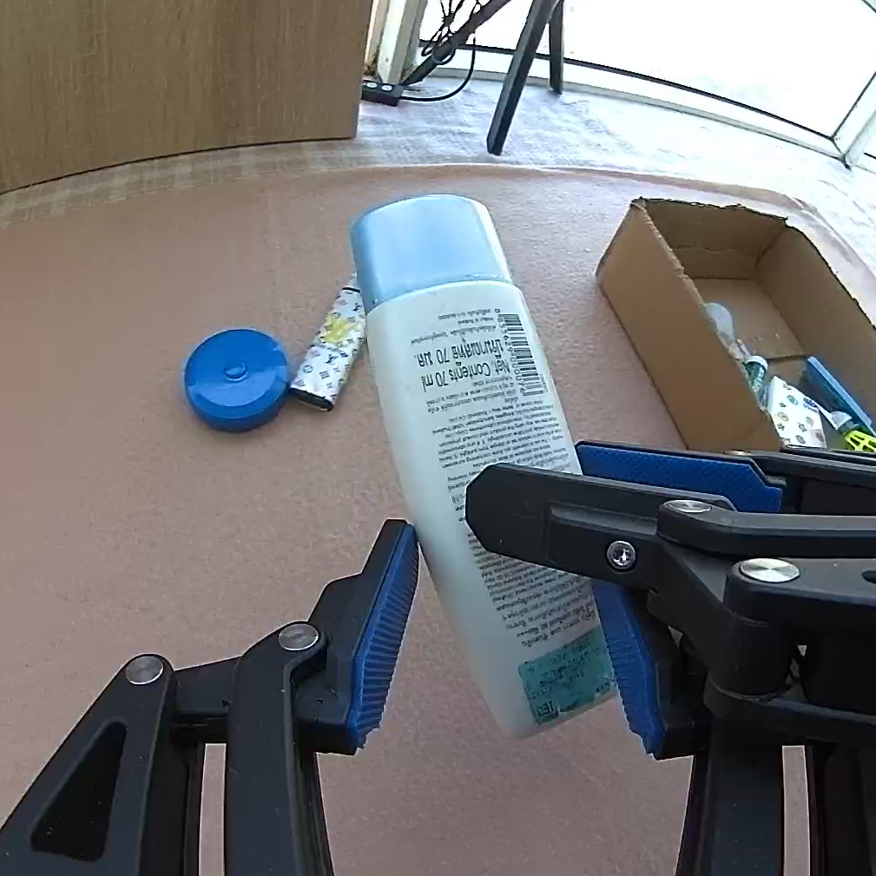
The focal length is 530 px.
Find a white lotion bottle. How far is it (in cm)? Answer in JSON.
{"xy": [459, 368], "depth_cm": 12.5}
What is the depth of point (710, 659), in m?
0.06
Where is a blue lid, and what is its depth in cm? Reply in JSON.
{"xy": [436, 239], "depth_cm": 13.4}
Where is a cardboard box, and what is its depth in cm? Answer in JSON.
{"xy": [672, 258], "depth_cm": 26.8}
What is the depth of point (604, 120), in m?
0.52
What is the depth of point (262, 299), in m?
0.26
